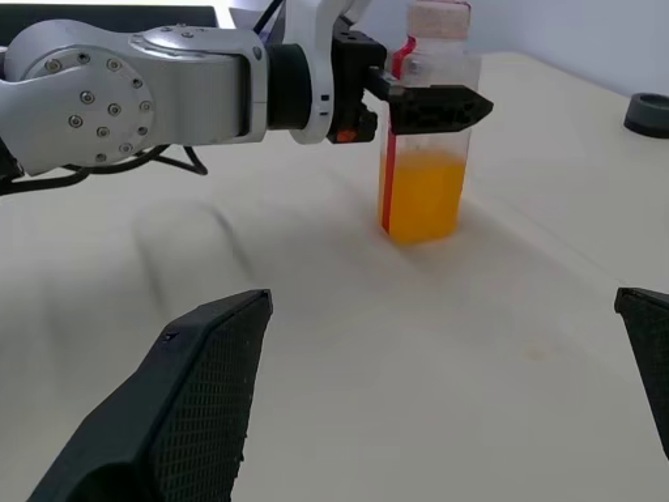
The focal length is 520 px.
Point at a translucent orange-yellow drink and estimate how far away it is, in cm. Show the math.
Location: (421, 186)
Edge pixels: (380, 196), (460, 196)
Apparent span = 460 - 380 = 80 px
True span ≈ 5.5 cm
Distance from the camera = focal length * true span / apparent span = 520 * 5.5 / 80 = 35.8 cm
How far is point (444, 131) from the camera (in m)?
0.310
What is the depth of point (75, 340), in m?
0.270
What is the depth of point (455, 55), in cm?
29.1
